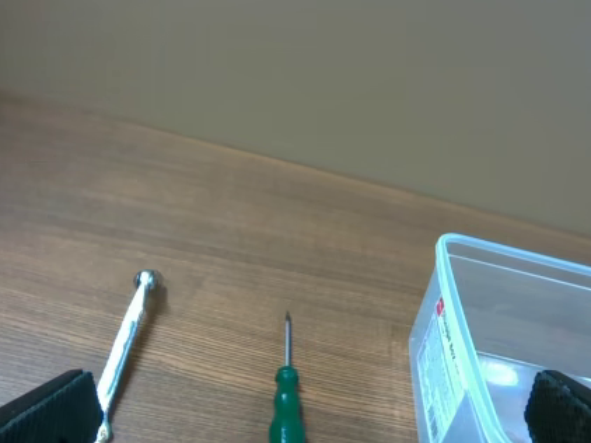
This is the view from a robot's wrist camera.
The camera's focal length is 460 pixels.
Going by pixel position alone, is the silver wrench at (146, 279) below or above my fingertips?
Above

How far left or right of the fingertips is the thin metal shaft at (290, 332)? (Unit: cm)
2.1 centimetres left

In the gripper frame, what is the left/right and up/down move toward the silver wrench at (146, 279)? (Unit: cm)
12.7 centimetres left; 10.7 centimetres down

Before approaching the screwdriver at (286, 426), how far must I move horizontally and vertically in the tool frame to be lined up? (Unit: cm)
1.8 centimetres left; 14.5 centimetres down

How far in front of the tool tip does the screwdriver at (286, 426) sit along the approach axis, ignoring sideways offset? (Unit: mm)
Approximately 115 millimetres

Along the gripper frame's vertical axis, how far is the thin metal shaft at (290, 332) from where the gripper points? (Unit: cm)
15.0 centimetres down

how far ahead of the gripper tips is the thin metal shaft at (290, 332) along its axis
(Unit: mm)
Approximately 207 millimetres

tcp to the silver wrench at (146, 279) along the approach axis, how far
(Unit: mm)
Approximately 213 millimetres

